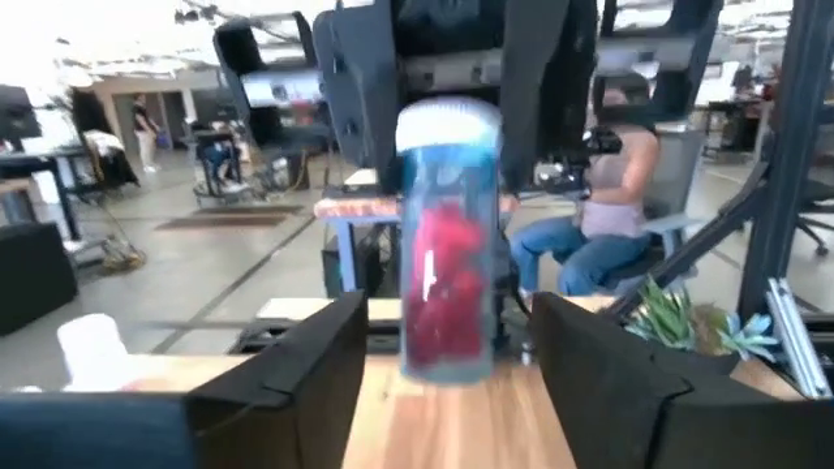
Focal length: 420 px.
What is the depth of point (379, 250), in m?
2.622
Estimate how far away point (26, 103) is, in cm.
343.4
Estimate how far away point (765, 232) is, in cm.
52.4
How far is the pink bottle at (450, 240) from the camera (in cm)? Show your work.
Real span ≈ 2.4 cm
Edges: (400, 240), (495, 240)
Span in the image = 495 - 400 = 95 px
Depth = focal length × real span / span in the image = 420 × 2.4 / 95 = 10.6 cm
